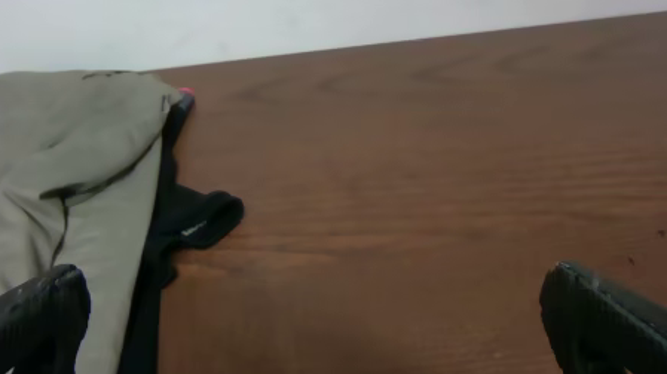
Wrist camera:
The grey cloth at pixel (5, 190) is at a depth of 12 inches.
For the fingers to line up with the grey cloth at pixel (5, 190), the hand should shift 8 inches left.
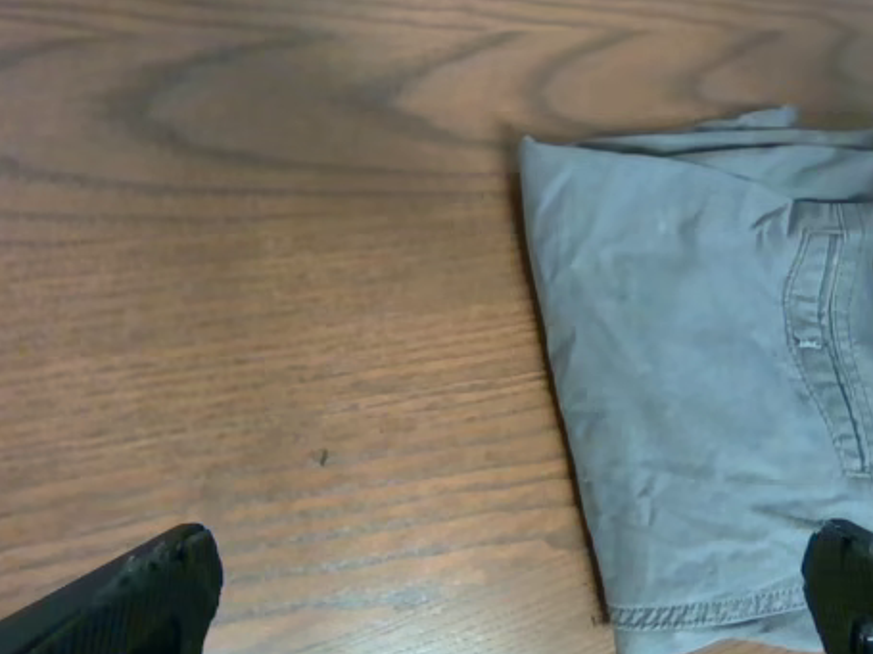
The grey cloth at pixel (785, 269) is at a depth of 15 inches.
For the fingers to line up with the grey cloth at pixel (785, 269), the hand should shift 7 inches right.
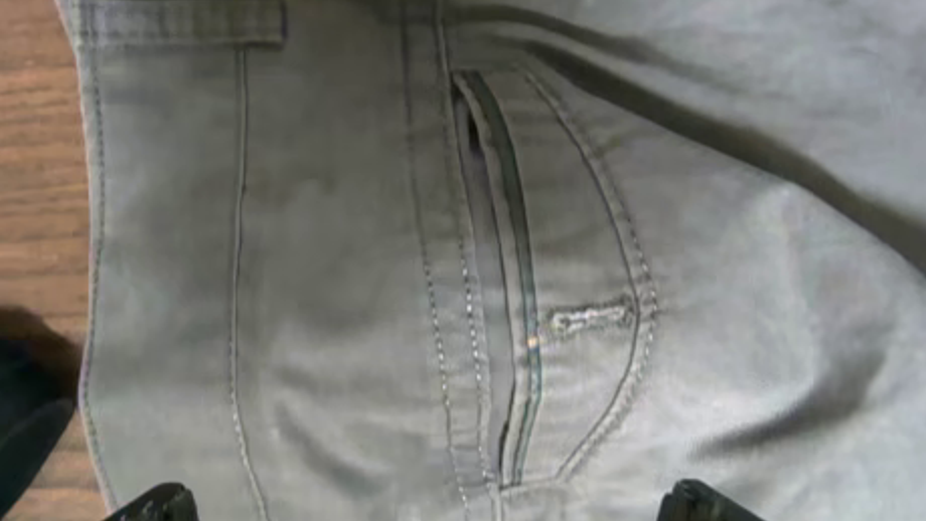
The grey cloth at pixel (580, 196) is at a depth of 6 inches.
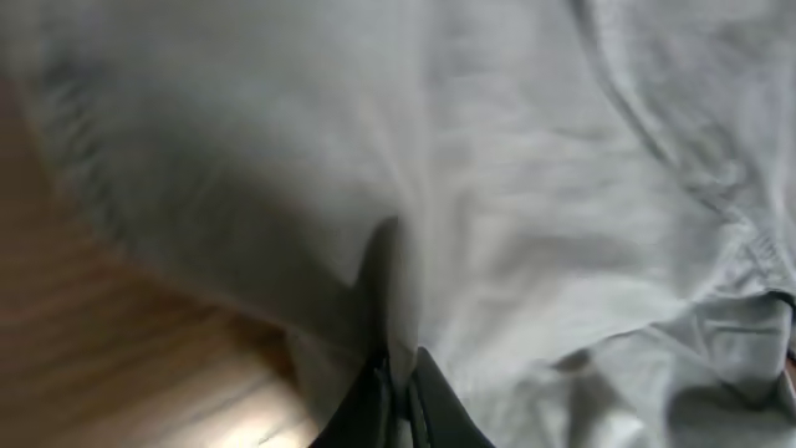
The grey cloth at pixel (562, 131) is at a depth of 7 inches.
